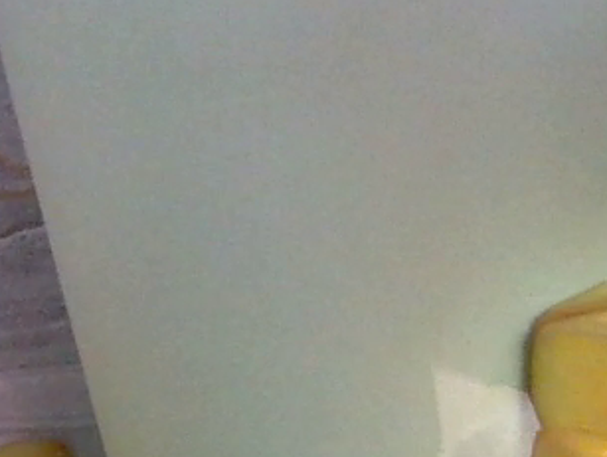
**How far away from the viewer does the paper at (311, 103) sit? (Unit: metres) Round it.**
Approximately 0.09 metres.

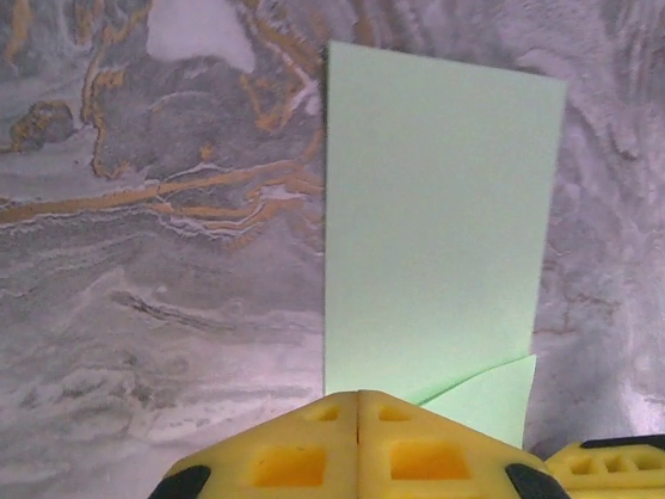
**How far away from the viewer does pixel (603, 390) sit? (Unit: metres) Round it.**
Approximately 0.25 metres.

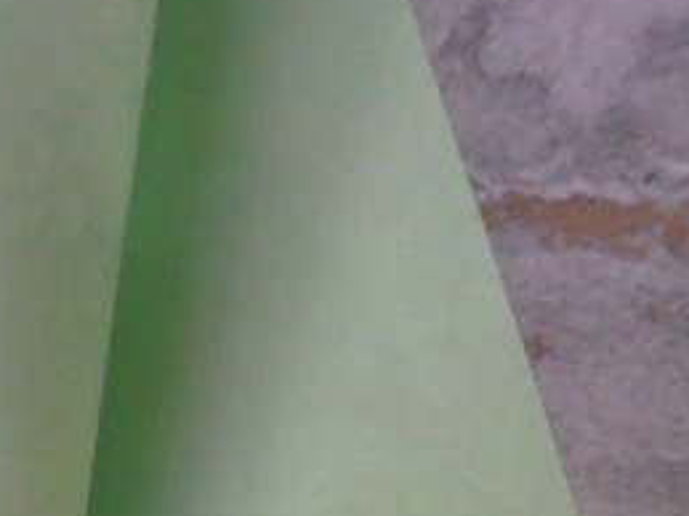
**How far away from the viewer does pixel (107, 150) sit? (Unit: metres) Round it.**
Approximately 0.07 metres.

